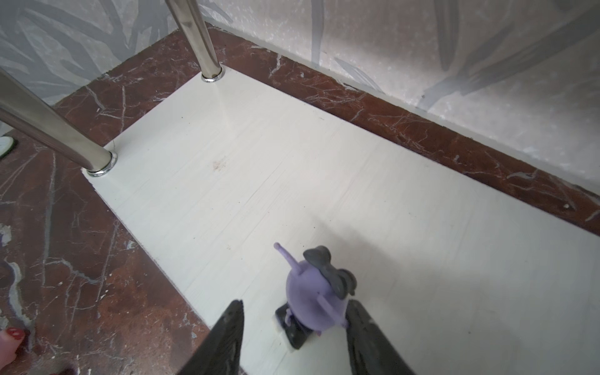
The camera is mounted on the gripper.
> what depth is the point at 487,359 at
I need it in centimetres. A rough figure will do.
12
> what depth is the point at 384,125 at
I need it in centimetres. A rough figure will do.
29
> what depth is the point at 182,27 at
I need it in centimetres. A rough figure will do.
22
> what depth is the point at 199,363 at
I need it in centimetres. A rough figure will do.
6
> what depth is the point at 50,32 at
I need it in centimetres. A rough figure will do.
41
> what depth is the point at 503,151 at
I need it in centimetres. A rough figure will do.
26
